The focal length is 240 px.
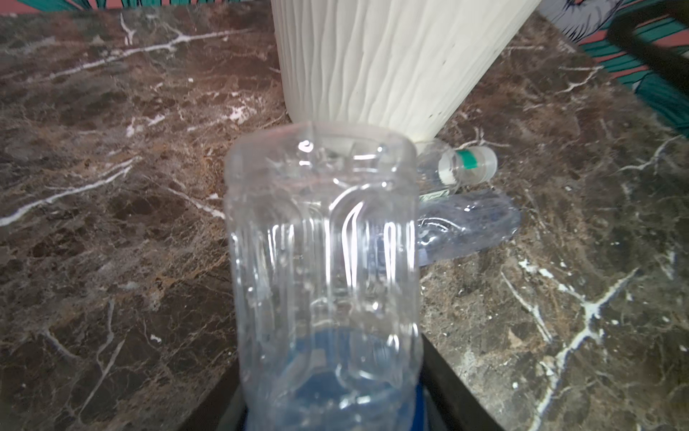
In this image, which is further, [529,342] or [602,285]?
[602,285]

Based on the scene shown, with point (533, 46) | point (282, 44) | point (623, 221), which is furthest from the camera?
point (533, 46)

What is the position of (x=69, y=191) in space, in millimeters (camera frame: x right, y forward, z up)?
(-262, 236, 14)

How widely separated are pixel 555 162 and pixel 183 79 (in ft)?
1.728

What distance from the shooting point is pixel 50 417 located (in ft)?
0.550

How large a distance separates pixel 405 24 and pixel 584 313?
0.321 metres

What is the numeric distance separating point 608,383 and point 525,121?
1.061 feet

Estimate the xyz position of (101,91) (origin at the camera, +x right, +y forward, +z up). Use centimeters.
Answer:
(-28.6, 29.2, 13.1)

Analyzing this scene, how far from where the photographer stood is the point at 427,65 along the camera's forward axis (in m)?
0.176

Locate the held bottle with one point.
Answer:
(324, 253)

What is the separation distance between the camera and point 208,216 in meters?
0.245

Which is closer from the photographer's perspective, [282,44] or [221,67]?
[282,44]

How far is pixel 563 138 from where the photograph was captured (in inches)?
14.72

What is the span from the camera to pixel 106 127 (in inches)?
10.70

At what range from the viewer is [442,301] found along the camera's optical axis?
9.44 inches

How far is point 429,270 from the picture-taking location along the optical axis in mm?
252

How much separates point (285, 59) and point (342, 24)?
0.298 ft

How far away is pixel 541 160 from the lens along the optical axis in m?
0.347
